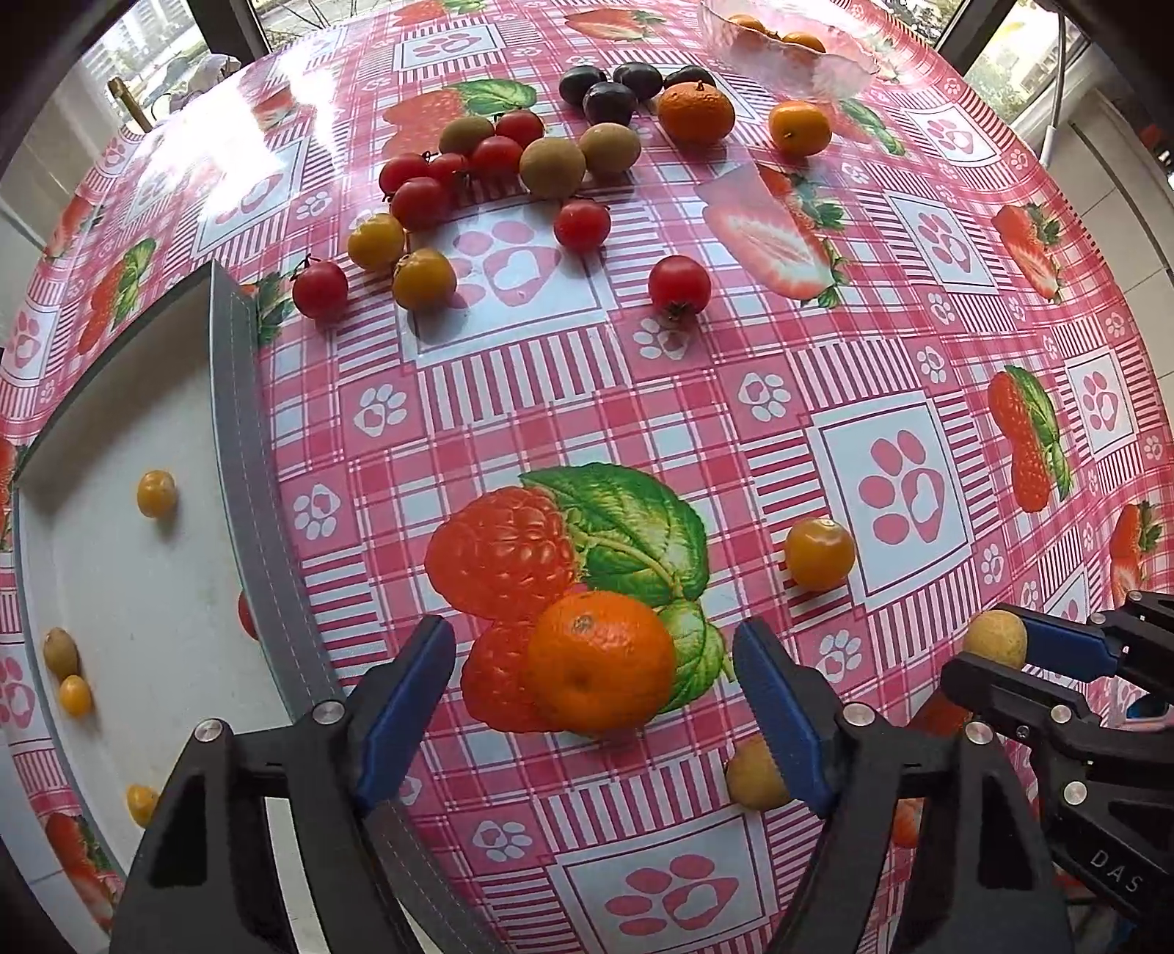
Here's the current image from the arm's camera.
Q: Which would be less likely to stick out past the edges of a small coaster if placed on it, the large orange at (601, 657) or the red tomato at (580, 223)?
A: The red tomato
Q: Holding which one near the lens would still let the robot see more of the scene, the red tomato at (580, 223) or the large orange at (601, 657)?
A: The red tomato
